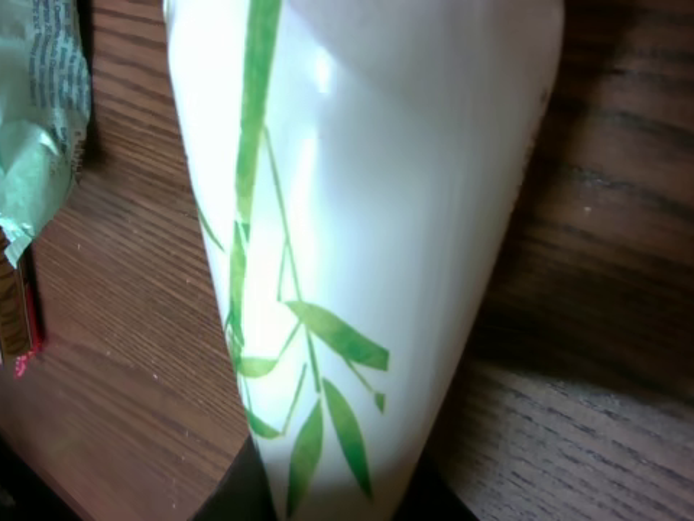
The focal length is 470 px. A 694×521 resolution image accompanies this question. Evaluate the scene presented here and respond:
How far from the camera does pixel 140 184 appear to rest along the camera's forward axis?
0.143 m

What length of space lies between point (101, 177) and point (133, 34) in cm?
5.3

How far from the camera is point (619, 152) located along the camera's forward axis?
0.242ft

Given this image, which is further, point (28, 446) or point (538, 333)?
point (28, 446)

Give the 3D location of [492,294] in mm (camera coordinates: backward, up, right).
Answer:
(-94, -7, 29)

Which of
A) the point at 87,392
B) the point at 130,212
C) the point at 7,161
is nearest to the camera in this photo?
the point at 7,161

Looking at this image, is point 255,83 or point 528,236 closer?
point 255,83

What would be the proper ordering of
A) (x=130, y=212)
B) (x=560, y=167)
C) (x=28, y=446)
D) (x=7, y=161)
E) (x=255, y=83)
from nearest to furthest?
(x=255, y=83) < (x=560, y=167) < (x=7, y=161) < (x=130, y=212) < (x=28, y=446)

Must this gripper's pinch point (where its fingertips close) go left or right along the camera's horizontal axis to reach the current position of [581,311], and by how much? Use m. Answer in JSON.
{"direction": "right", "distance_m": 0.046}

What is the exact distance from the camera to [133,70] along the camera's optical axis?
0.416 ft

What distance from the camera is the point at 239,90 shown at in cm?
5.6

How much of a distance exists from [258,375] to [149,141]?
9.6cm

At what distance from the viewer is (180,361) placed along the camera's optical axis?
17.0cm

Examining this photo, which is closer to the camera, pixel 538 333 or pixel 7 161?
pixel 538 333

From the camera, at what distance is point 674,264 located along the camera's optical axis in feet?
0.247

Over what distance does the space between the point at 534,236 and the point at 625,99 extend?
0.085 feet

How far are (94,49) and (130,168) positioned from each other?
0.035 m

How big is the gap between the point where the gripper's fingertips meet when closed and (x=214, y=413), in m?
0.090

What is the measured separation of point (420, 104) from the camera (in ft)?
0.177

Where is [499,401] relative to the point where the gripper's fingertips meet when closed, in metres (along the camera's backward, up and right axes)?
(-0.007, 0.004, 0.036)

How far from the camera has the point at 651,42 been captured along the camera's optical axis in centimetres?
6.7

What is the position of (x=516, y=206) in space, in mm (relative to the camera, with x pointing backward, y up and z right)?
(-85, 10, 30)

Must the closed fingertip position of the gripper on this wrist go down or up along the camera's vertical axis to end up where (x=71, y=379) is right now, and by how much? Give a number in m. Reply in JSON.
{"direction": "down", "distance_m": 0.027}

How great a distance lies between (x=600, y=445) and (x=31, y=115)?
0.162 meters

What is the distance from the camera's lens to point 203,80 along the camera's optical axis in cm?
6.0

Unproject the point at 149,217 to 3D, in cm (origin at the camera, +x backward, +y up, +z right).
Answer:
(-14.7, 1.4, -6.3)

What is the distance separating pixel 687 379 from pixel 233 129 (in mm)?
84
